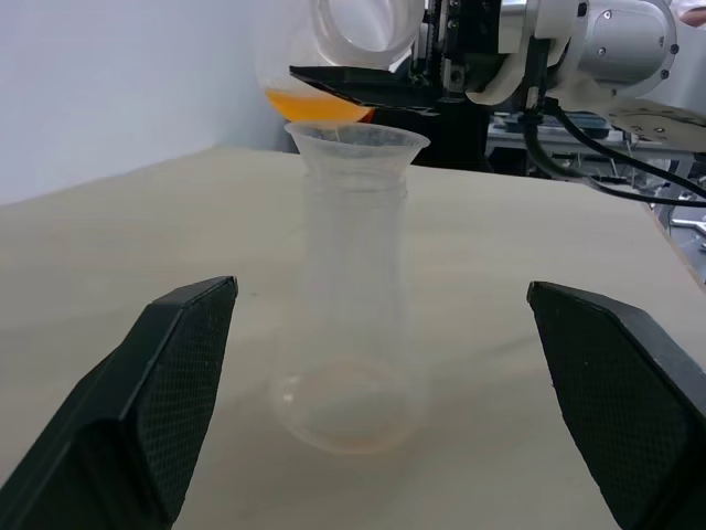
Depth estimate for point <570, 321>, please.
(1) 6.6 in (2) 3.4 in
(2)

If you stretched a string from point <596, 308> straight to point <363, 91>, how long would it be?
(1) 11.0 in (2) 7.4 in
(2)

I wonder if point <177, 487> is further away from the camera than point <296, 435>.
(1) No (2) Yes
(1)

Depth to point <489, 66>, please.
(1) 8.7 in (2) 5.5 in
(1)

Please tell me the depth of point <596, 308> as seen from the camera.
(1) 6.2 in (2) 3.1 in
(2)

Give me the range from the camera to point <182, 391>.
(1) 2.8 in (2) 3.9 in
(1)

Give me the range from the camera to point <363, 91>.
(1) 68.0 in (2) 17.8 in (3) 9.1 in (4) 34.8 in
(3)

What is the direct line distance between point <296, 435> and point <182, 391>?
(1) 4.6 in (2) 6.7 in (3) 3.2 in
(2)

